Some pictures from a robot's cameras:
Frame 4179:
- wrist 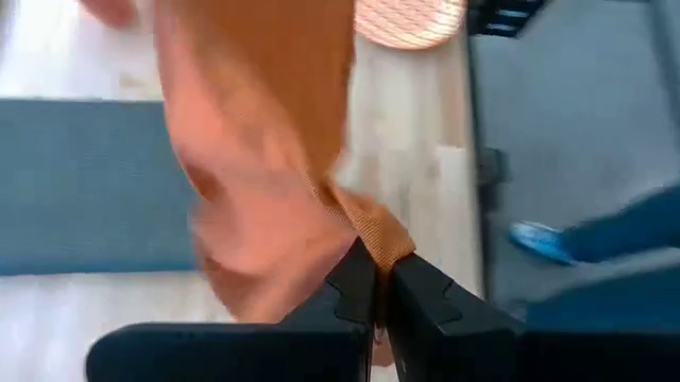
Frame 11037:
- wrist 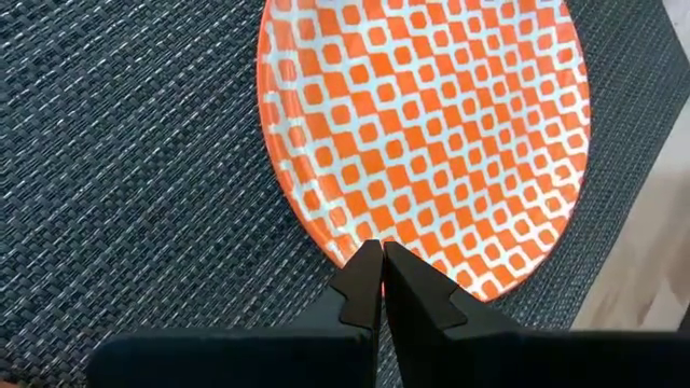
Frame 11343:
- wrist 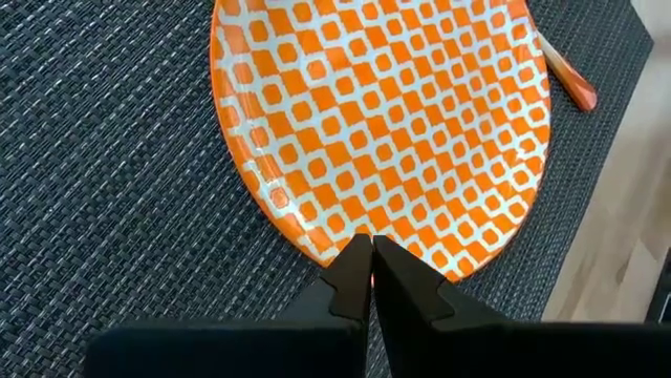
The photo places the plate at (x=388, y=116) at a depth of 188 mm.
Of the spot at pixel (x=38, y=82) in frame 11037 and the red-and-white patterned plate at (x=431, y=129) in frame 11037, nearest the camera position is the spot at pixel (x=38, y=82) in frame 11037.
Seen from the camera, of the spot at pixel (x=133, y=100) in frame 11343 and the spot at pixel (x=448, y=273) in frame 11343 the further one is the spot at pixel (x=448, y=273) in frame 11343.
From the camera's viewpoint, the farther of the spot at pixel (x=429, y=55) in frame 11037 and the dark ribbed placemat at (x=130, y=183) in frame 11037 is the spot at pixel (x=429, y=55) in frame 11037.
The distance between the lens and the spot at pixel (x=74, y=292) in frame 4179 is 421 mm.
